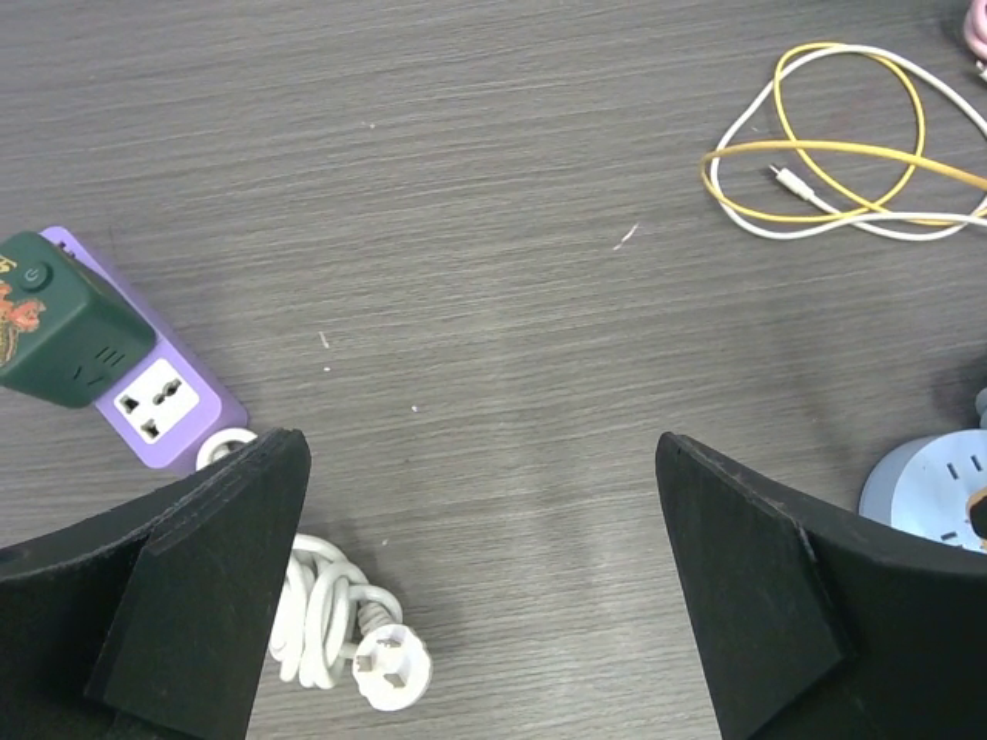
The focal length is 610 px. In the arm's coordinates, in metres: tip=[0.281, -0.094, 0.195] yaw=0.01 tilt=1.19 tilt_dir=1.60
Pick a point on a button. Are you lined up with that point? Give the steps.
Button: pixel (36, 276)
Spot straight below the gripper: (495, 510)
Gap right in the image ≈ -0.198 m
Gap up in the image ≈ 0.092 m
Image right, in the arm's axes = (cos(yaw), sin(yaw)) = (cos(0.01), sin(0.01)) = (1.000, 0.010)
Image up, in the arm's axes = (-sin(yaw), cos(yaw)) = (-0.010, 1.000)
Move = gap right × image right + gap up × image up = -0.198 × (1.000, 0.010) + 0.092 × (-0.010, 1.000) = (-0.199, 0.090) m
Goal = tip + move = (0.281, -0.094) + (-0.199, 0.090) = (0.082, -0.004) m
Distance to move = √((-0.199)² + 0.090²) = 0.218 m
Lined up (within 0.02 m)? 0.218 ≥ 0.02, so no
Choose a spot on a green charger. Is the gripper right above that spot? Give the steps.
Green charger: pixel (73, 338)
Spot straight below the gripper: (495, 510)
Gap right in the image ≈ -0.186 m
Gap up in the image ≈ 0.069 m
Image right, in the arm's axes = (cos(yaw), sin(yaw)) = (cos(0.01), sin(0.01)) = (1.000, 0.010)
Image up, in the arm's axes = (-sin(yaw), cos(yaw)) = (-0.010, 1.000)
Move = gap right × image right + gap up × image up = -0.186 × (1.000, 0.010) + 0.069 × (-0.010, 1.000) = (-0.187, 0.067) m
Goal = tip + move = (0.281, -0.094) + (-0.187, 0.067) = (0.094, -0.027) m
Distance to move = √((-0.187)² + 0.067²) = 0.199 m
Lined up (within 0.02 m)? 0.199 ≥ 0.02, so no
